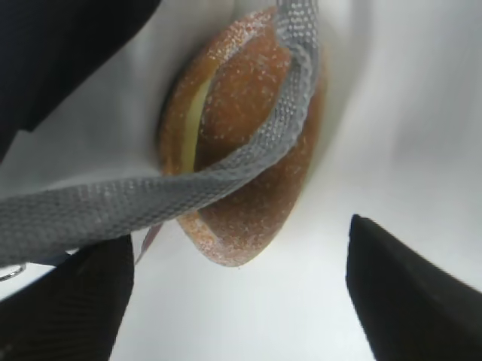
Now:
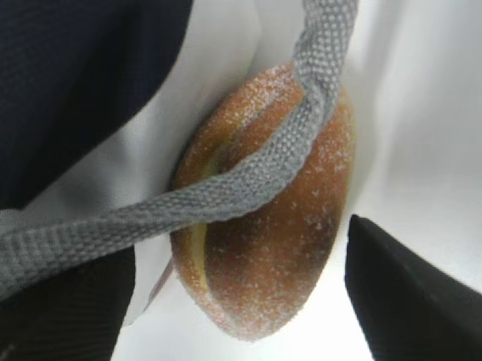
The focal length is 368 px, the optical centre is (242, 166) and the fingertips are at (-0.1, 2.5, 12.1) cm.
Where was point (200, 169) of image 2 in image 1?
[189, 100]
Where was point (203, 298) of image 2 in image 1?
[194, 224]
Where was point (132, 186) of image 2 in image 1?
[132, 111]
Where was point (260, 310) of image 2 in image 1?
[246, 224]
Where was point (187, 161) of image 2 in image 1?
[175, 94]
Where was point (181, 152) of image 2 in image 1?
[170, 86]
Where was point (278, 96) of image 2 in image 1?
[256, 33]
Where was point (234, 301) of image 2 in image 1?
[222, 217]
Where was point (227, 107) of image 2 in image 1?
[210, 46]
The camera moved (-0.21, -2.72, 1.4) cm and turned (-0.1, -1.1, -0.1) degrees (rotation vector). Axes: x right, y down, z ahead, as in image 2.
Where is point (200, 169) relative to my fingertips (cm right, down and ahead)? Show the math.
Match in image 1: (189, 100)
Lens distortion: small
Without the rotation = (189, 100) rotated by (0.1, 1.1, 0.1) degrees = (196, 99)
Disparity in y = 99 - 169 = -70 px
Pixels from centre = 99 - 166 = -67 px
Depth = (focal length * move down - pixels from centre * move ahead) / disparity = (368 * (-2.72) - (-67) * 1.4) / (-70) = (-1000.96 - (-93.8)) / (-70) = -907.16 / (-70) = 13.0 cm
Right of the camera = (x - centre x) * depth / focal length = (200 - 242) * 13.0 / 368 = -1.5 cm
Down from the camera = (y - centre y) * depth / focal length = (169 - 166) * 13.0 / 368 = 0.1 cm
Offset = (right, down, depth) - fingertips = (-1.5, 0.1, 13.0) - (-0.1, 2.5, 12.1) = (-1.4, -2.4, 0.9) cm
Between the fingers? no
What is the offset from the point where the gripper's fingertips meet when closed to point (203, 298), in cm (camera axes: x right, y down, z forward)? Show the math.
Match in image 1: (194, 224)
Lens distortion: small
Without the rotation = (194, 224) rotated by (0.1, 1.1, 0.1) degrees = (201, 223)
Disparity in y = 223 - 298 = -75 px
Pixels from centre = 223 - 166 = 57 px
Depth = (focal length * move down - pixels from centre * move ahead) / disparity = (368 * (-2.72) - 57 * 1.4) / (-75) = (-1000.96 - 79.8) / (-75) = -1080.76 / (-75) = 14.4 cm
Right of the camera = (x - centre x) * depth / focal length = (203 - 242) * 14.4 / 368 = -1.5 cm
Down from the camera = (y - centre y) * depth / focal length = (298 - 166) * 14.4 / 368 = 5.2 cm
Offset = (right, down, depth) - fingertips = (-1.5, 5.2, 14.4) - (-0.1, 2.5, 12.1) = (-1.4, 2.7, 2.3) cm
Between the fingers? no
